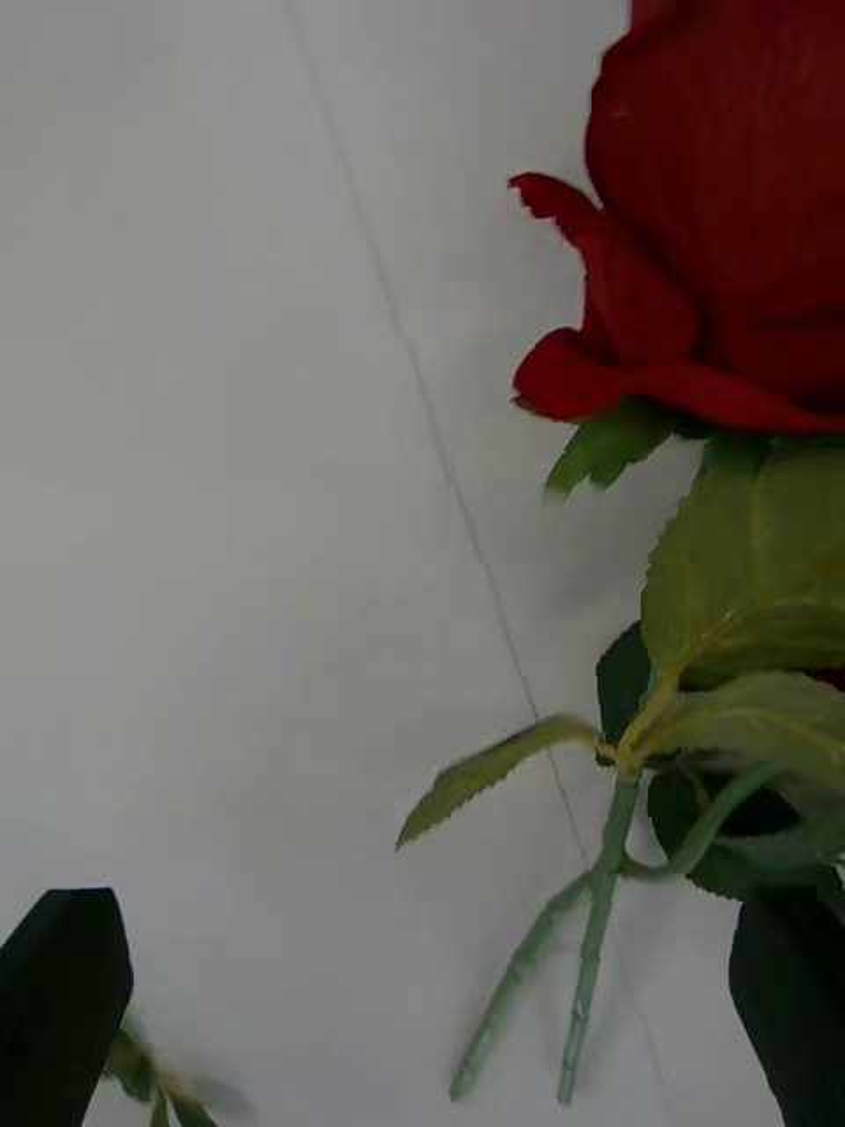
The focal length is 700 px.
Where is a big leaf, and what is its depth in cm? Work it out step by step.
Location: (749, 566)
Endpoints: (743, 446), (743, 671)
Size in the image = 671 − 446 = 225 px
True size ≈ 3.7 cm
Depth = focal length × true size ÷ size in the image = 700 × 3.7 ÷ 225 = 11.5 cm
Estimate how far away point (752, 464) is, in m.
0.109
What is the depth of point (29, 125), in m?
0.215
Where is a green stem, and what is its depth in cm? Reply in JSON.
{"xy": [703, 835], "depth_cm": 16.2}
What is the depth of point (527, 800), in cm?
21.6
